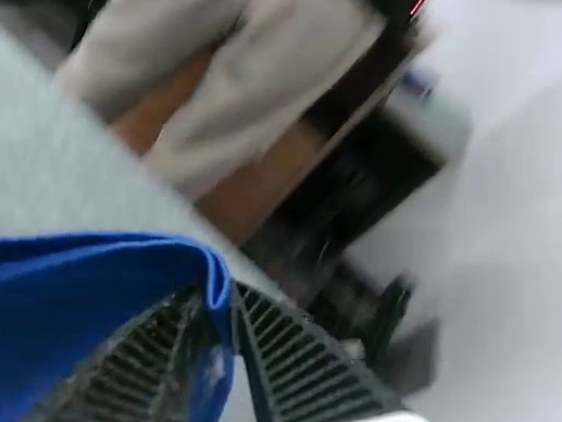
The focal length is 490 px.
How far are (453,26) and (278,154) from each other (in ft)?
2.625

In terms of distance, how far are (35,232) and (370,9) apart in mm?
571

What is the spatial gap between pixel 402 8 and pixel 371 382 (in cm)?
77.3

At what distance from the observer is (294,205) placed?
1.551 meters

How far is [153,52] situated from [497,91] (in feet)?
3.469

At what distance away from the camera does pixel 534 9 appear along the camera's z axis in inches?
52.75

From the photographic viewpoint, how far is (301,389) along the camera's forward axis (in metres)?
0.091

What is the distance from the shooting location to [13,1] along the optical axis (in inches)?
58.47

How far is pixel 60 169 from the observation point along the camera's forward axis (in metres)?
0.489

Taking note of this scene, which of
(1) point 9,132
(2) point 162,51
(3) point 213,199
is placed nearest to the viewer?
(1) point 9,132

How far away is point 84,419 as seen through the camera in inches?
3.19

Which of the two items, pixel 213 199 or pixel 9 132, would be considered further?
pixel 213 199

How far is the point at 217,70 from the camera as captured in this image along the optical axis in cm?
77.9

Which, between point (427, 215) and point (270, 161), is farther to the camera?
point (427, 215)

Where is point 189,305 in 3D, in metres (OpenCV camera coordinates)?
(-0.021, 0.022, 0.115)

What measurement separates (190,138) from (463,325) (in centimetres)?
70.4

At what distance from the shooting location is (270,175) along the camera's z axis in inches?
40.97

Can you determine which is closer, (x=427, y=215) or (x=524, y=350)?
(x=524, y=350)

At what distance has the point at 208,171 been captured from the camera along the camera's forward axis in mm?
865

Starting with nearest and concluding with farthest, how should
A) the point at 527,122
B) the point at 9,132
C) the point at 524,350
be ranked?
1. the point at 9,132
2. the point at 524,350
3. the point at 527,122

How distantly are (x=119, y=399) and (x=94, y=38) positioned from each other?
2.618 feet

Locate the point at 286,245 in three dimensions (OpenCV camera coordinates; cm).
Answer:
(1.7, 11.0, 157.8)

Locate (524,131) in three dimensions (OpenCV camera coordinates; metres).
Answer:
(0.635, -0.209, 1.326)
